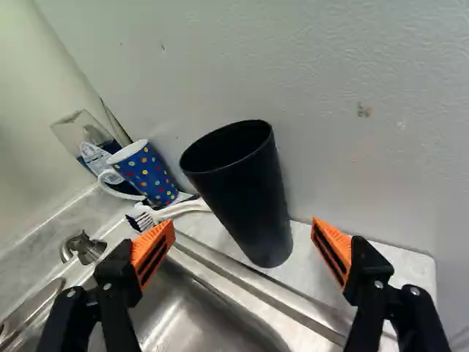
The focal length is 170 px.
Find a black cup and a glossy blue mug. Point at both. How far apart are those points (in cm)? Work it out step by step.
Black cup: pixel (231, 166), depth ≈ 12.1 cm
Glossy blue mug: pixel (137, 163), depth ≈ 33.9 cm
Difference in the image plane ≈ 19.9 cm
Depth difference = 33.9 − 12.1 = 21.8 cm
Straight-line distance = √(difference in the image plane² + depth difference²) = √(19.9² + 21.8²) = 29.5 cm
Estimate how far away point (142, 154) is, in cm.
34.3
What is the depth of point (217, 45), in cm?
16.5
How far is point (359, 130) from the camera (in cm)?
15.0
